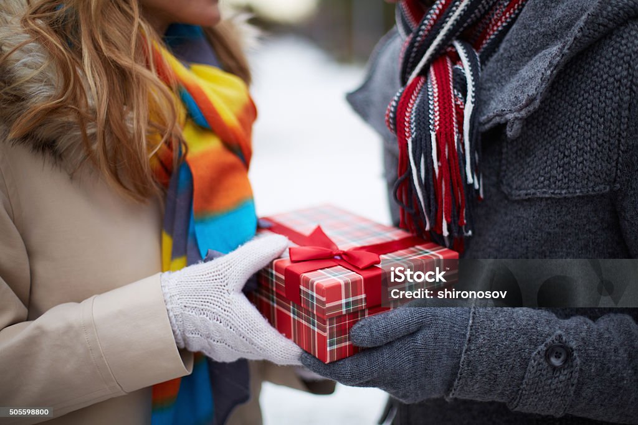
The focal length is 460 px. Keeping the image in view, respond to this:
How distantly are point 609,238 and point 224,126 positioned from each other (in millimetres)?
644

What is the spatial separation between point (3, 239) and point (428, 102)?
653mm

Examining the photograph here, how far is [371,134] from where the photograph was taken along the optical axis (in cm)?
425

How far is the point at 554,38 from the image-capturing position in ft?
2.15

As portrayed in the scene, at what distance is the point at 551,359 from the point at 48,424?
0.77m

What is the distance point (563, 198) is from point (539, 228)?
6 cm

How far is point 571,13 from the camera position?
25.1 inches

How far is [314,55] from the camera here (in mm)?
4598

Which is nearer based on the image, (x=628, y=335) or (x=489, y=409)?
(x=628, y=335)

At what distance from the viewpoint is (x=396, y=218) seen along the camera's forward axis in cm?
102

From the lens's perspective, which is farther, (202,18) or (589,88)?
(202,18)

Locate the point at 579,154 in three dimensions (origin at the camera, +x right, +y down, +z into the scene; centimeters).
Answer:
(37, -8, 66)

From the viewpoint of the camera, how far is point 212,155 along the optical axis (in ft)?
2.65

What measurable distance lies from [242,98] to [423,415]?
70 cm

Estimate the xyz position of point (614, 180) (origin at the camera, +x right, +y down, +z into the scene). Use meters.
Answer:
(0.41, -0.04, 0.64)

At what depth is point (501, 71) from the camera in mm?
728

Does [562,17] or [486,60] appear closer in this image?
[562,17]

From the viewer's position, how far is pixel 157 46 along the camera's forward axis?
80 cm

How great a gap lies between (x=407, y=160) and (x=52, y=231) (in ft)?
1.86

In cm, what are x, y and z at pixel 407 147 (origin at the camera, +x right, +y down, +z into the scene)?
(14, -10, 74)

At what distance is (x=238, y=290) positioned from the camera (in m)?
0.71
